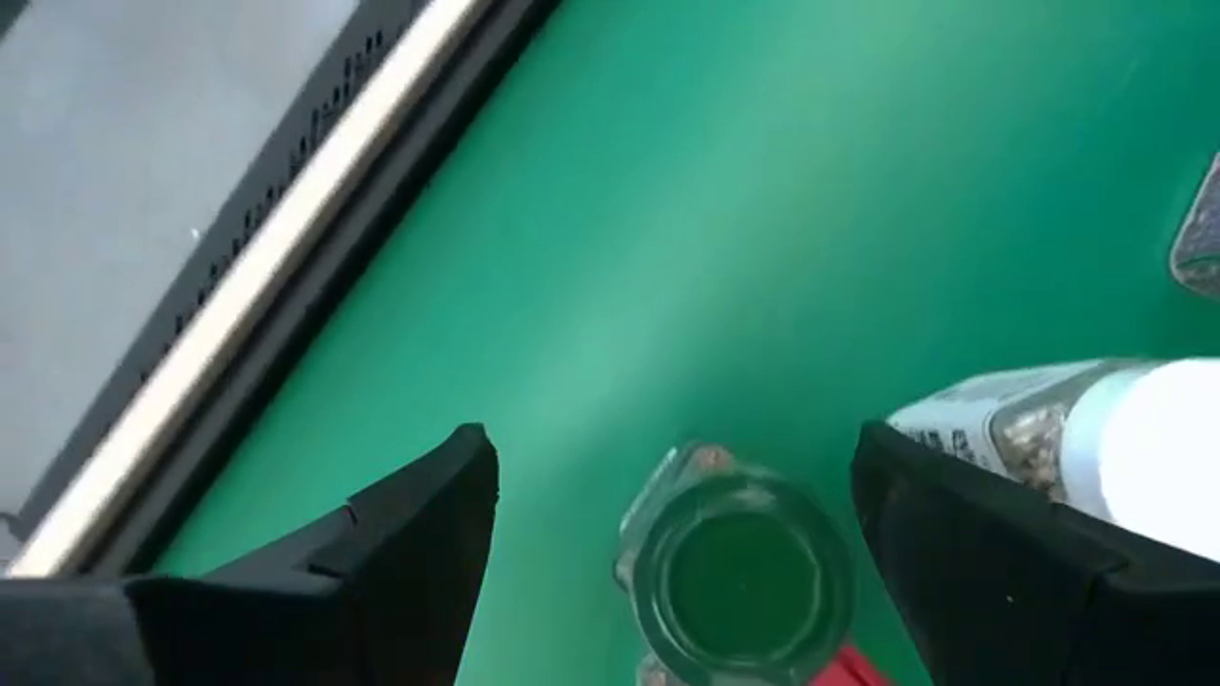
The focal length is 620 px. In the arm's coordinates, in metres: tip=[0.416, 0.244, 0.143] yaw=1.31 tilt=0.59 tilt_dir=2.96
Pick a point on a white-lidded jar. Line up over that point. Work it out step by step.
White-lidded jar: at (1095, 429)
Going straight down, the gripper lands at: (663, 479)
Offset right in the picture: about 0.089 m
Offset up in the picture: about 0.005 m
Picture right, in the arm's axes = (cos(yaw), sin(yaw)) = (cos(1.31), sin(1.31)) = (0.258, 0.966)
Picture up, in the arm's axes = (-sin(yaw), cos(yaw)) = (-0.966, 0.258)
Move = offset right * picture right + offset up * picture up = 0.089 * (0.258, 0.966) + 0.005 * (-0.966, 0.258) = (0.018, 0.087) m
New position = tip + move = (0.416, 0.244) + (0.018, 0.087) = (0.434, 0.331) m
Length of the move = sqrt(0.018^2 + 0.087^2) = 0.089 m
Lined up before moving (within 0.02 m)? 0.089 >= 0.02, so no
